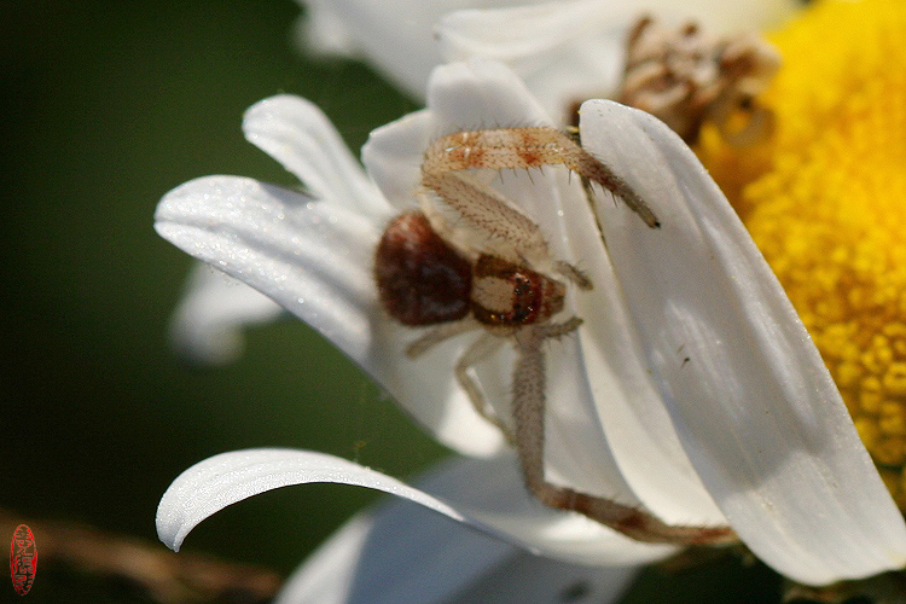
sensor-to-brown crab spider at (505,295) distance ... 4.7 centimeters
